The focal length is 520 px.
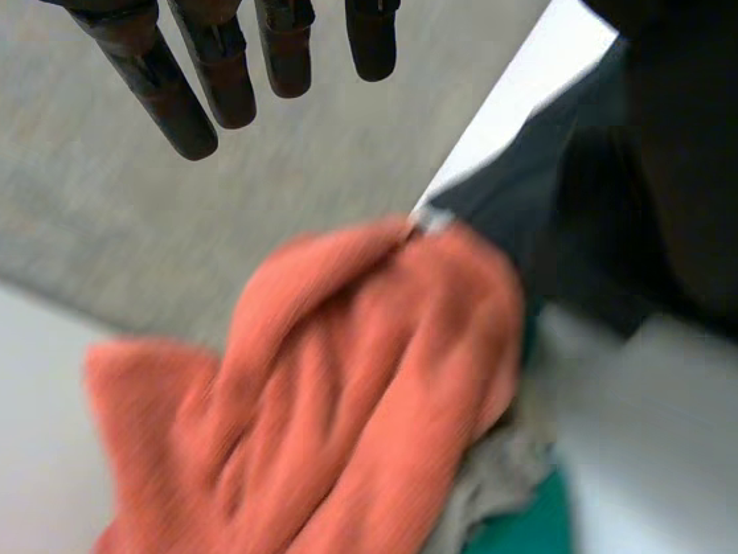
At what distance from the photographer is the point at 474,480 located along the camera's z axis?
235 mm

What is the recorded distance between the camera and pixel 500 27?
24.60 inches

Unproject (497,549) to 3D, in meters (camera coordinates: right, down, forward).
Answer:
(0.057, 0.121, 0.227)

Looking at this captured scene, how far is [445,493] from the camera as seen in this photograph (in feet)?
0.74

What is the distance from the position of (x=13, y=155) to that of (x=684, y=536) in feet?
2.18

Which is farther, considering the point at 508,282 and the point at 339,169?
the point at 339,169

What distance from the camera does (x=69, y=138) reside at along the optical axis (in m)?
0.57

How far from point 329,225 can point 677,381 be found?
1.586ft

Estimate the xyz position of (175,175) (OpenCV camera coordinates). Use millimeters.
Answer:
(-224, -118, 607)

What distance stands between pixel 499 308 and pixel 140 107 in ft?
1.56

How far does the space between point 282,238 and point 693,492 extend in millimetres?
529

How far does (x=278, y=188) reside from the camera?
2.089 feet

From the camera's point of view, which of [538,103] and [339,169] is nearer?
[538,103]

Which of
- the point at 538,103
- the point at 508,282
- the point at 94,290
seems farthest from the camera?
the point at 94,290

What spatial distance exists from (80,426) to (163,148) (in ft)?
1.01

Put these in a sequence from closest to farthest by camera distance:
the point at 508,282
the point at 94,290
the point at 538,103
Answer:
the point at 508,282 < the point at 538,103 < the point at 94,290

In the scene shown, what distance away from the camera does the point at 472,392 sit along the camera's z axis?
9.64 inches

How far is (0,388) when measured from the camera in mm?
506

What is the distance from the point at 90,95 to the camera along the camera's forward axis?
56.4 centimetres

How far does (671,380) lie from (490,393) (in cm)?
8.6

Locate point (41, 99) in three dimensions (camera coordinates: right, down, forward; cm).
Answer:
(-34.4, -18.7, 55.6)

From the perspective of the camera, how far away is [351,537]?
0.711ft

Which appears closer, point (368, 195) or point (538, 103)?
point (538, 103)
